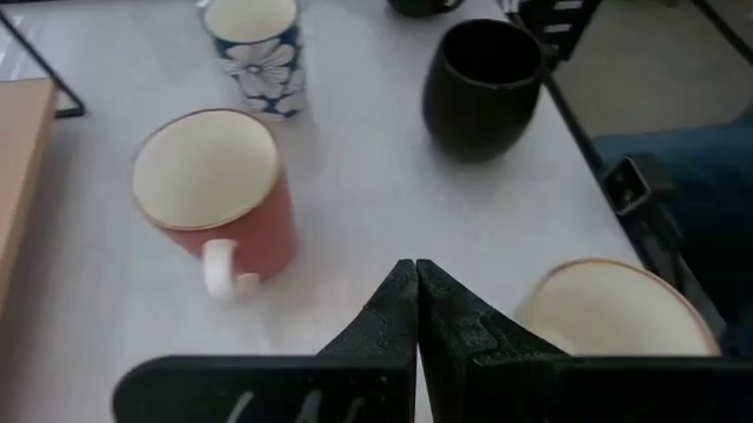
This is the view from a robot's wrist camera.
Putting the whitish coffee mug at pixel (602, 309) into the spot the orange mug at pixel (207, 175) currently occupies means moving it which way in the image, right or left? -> left
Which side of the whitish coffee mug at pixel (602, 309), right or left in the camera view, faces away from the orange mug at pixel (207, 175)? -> right
